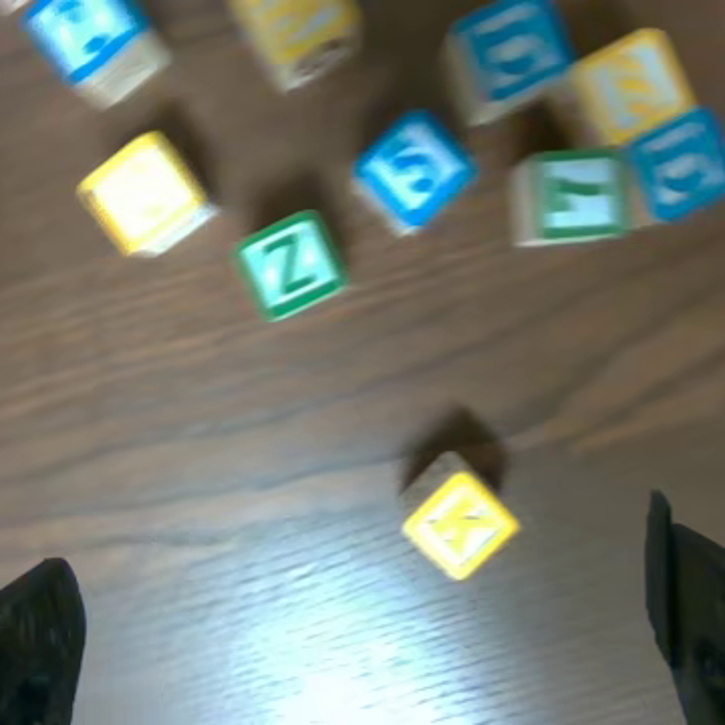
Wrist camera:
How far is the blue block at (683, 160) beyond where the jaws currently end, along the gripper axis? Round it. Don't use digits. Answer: six inches
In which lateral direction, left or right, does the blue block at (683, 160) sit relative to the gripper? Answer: right
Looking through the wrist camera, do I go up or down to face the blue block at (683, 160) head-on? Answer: up
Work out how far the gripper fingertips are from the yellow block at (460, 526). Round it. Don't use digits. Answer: six inches
